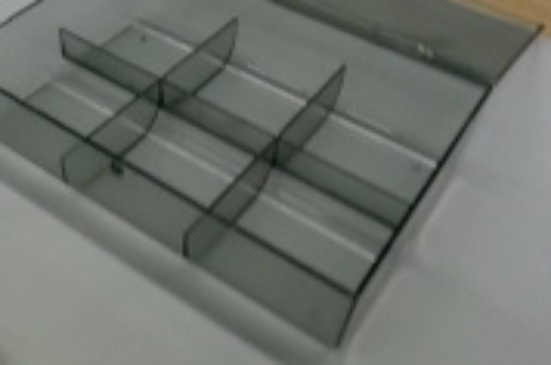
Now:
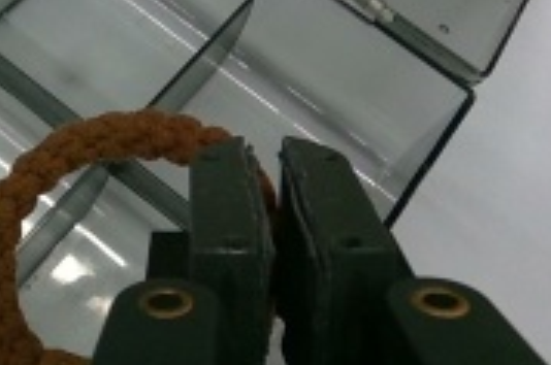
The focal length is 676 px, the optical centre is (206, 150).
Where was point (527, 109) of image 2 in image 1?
[542, 131]
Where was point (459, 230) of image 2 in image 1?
[509, 198]
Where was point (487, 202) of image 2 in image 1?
[525, 182]
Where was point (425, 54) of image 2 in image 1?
[456, 70]
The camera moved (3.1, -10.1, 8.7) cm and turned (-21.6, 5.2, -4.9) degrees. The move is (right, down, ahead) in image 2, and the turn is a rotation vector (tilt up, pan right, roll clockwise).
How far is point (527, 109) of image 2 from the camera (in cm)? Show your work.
Match in image 1: (542, 131)
Lens distortion: small
Corrected for the turn = (542, 131) rotated by (21.6, -5.2, 4.9) degrees = (502, -104)
Disparity in y = -104 − 109 = -213 px
Pixels from centre = -104 − 150 = -254 px
Depth = (focal length × move down − pixels from centre × move ahead) ÷ disparity = (676 × (-10.1) − (-254) × 8.7) ÷ (-213) = (-6827.6 − (-2209.8)) ÷ (-213) = -4617.8 ÷ (-213) = 21.7 cm
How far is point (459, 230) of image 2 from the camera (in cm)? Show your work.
Match in image 1: (509, 198)
Lens distortion: small
Corrected for the turn = (509, 198) rotated by (21.6, -5.2, 4.9) degrees = (453, -37)
Disparity in y = -37 − 230 = -267 px
Pixels from centre = -37 − 150 = -187 px
Depth = (focal length × move down − pixels from centre × move ahead) ÷ disparity = (676 × (-10.1) − (-187) × 8.7) ÷ (-267) = (-6827.6 − (-1626.9)) ÷ (-267) = -5200.7 ÷ (-267) = 19.5 cm
